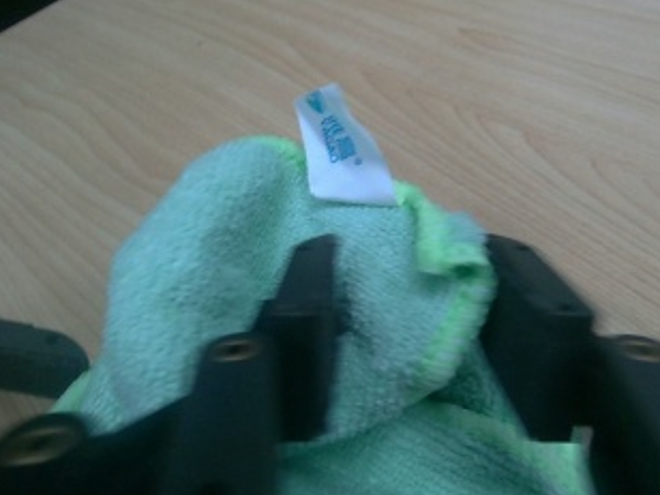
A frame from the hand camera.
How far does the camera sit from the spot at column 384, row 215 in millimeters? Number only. 120
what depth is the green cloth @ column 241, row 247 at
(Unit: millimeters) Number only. 118
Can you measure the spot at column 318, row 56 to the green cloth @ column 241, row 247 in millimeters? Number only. 180
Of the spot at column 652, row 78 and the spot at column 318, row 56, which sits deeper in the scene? spot at column 318, row 56
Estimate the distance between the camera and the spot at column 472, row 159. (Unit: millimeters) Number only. 190
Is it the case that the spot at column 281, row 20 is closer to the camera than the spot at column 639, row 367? no
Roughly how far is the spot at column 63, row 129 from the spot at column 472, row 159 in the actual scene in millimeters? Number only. 231
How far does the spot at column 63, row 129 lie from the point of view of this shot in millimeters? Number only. 278
